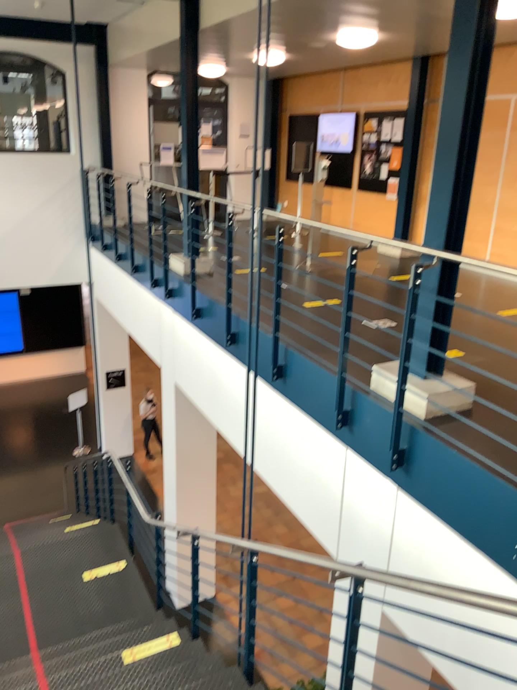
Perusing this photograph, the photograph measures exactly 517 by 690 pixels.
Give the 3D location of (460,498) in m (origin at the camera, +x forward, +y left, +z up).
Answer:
(2.95, -1.05, -0.83)

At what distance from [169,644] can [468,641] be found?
1.99 m

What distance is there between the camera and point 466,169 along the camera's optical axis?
3.12 meters

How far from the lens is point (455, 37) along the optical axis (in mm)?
2955

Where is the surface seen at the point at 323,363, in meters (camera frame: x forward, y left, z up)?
(4.30, -0.49, -0.20)

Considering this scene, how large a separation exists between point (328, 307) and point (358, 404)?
4.50 feet

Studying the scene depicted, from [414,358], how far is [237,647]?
1957 millimetres

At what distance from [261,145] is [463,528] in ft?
7.10

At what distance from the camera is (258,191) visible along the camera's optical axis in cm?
260

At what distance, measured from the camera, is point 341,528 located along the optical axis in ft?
13.1

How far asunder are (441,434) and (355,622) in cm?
121

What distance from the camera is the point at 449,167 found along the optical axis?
3.12 metres

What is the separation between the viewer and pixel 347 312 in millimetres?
3430

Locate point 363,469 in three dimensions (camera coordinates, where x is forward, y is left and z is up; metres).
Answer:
(3.71, -0.69, -0.85)

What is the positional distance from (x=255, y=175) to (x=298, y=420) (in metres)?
2.32

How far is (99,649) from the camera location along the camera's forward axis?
4062 mm

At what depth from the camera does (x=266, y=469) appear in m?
4.95

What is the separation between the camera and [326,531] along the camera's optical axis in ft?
13.8
